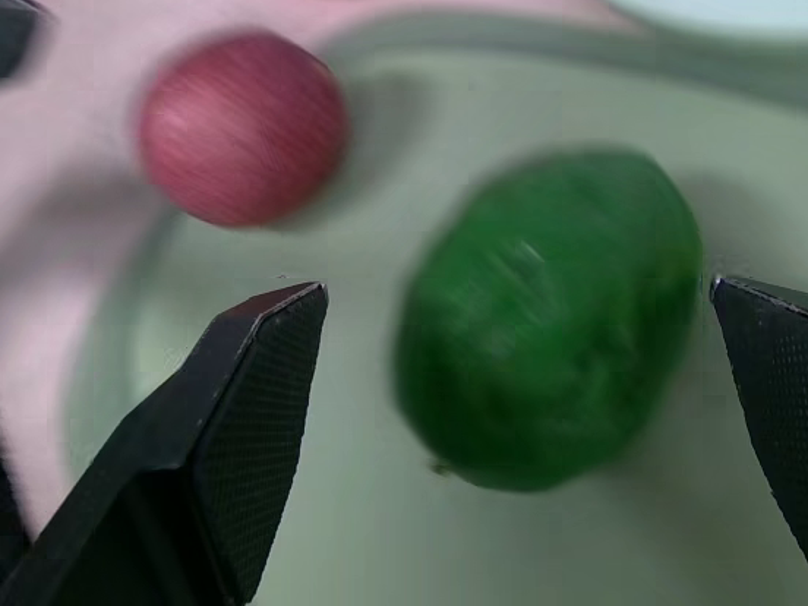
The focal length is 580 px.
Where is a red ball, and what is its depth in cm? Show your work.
Location: (242, 119)
Opposite edges: (175, 201), (311, 55)
Span in the image = √((311 − 175)² + (201 − 55)²) = 200 px
Real span ≈ 5.9 cm
Depth = focal length × real span / span in the image = 580 × 5.9 / 200 = 17.1 cm
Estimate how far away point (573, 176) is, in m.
0.11
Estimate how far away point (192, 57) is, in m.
0.17
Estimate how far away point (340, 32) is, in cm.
24.3
